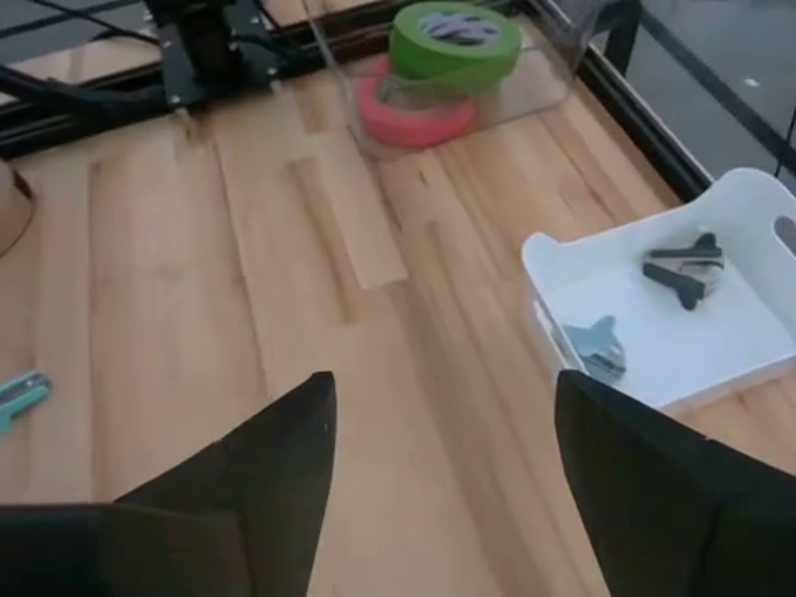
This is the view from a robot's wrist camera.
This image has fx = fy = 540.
(1) Is the dark remover at pixel (689, 264) still farther away than 10 centimetres along the line the tool tip is pointing? Return a boolean.
Solution: true
(2) Which way is the dark remover at pixel (689, 264) from the gripper, left or right?
Solution: The lateral correction needed for the dark remover at pixel (689, 264) is to the right.
